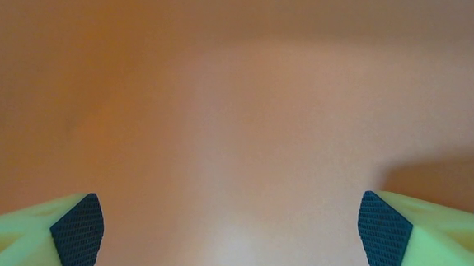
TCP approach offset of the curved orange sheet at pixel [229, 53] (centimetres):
5
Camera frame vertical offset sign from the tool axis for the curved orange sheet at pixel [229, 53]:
up
